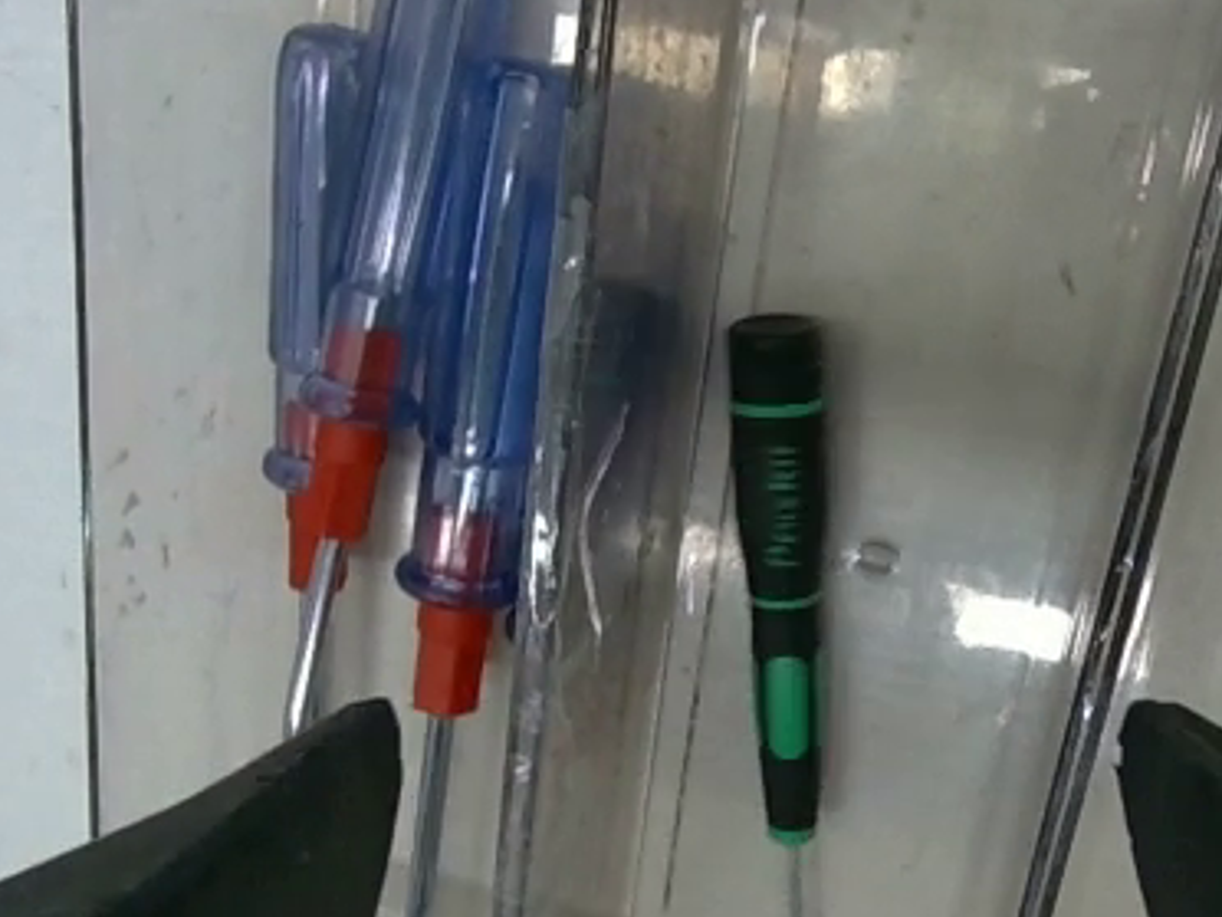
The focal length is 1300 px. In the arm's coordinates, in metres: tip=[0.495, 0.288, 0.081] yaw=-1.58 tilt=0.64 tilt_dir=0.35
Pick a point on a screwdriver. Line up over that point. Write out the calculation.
Screwdriver: at (773, 350)
Going straight down, the gripper lands at: (886, 538)
Error right in the picture ≈ -0.016 m
Error up in the picture ≈ 0.036 m
Picture right, in the arm's axes = (cos(yaw), sin(yaw)) = (cos(-1.58), sin(-1.58)) = (-0.009, -1.000)
Picture up, in the arm's axes = (-sin(yaw), cos(yaw)) = (1.000, -0.009)
Move = error right * picture right + error up * picture up = -0.016 * (-0.009, -1.000) + 0.036 * (1.000, -0.009) = (0.036, 0.016) m
Target = tip + move = (0.495, 0.288) + (0.036, 0.016) = (0.531, 0.304) m
Length of the move = sqrt(0.036^2 + 0.016^2) = 0.039 m
Lined up before the move (within 0.02 m)? 0.039 >= 0.02, so no
